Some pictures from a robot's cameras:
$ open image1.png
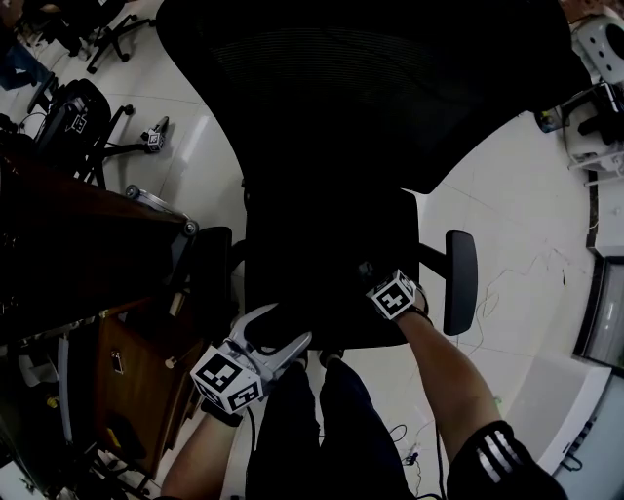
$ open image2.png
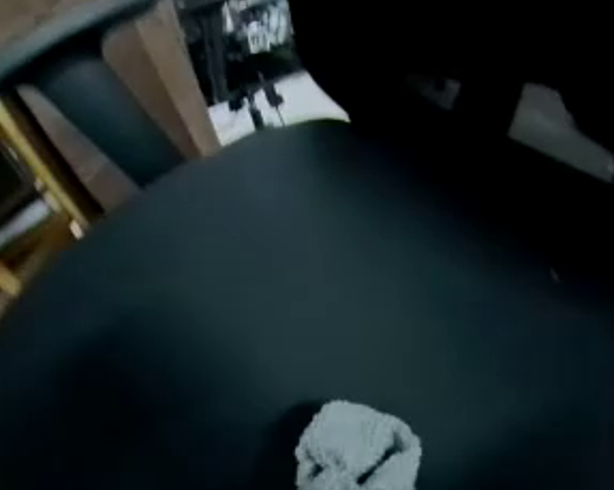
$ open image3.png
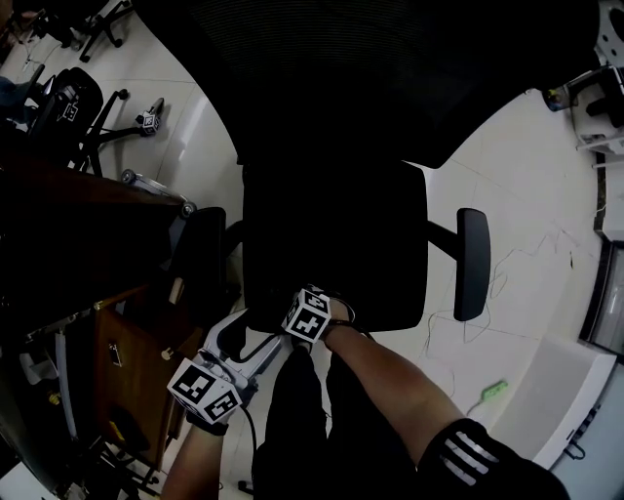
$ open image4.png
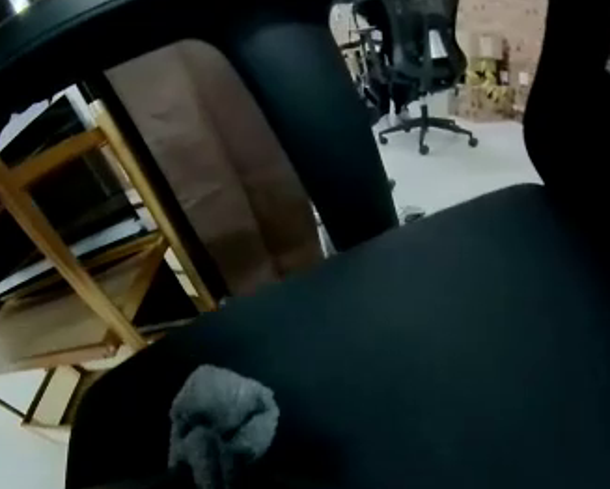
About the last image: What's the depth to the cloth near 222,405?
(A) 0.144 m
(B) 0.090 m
B

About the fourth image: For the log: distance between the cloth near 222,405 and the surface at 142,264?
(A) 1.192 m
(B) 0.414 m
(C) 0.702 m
B

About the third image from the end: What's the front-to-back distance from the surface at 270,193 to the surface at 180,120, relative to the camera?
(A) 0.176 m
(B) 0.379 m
B

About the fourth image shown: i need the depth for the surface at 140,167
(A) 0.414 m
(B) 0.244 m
A

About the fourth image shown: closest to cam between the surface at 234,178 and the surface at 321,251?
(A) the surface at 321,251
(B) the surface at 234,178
B

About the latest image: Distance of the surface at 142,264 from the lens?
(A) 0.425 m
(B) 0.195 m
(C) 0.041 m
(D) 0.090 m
A

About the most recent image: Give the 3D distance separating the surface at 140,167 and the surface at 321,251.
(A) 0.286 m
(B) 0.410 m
B

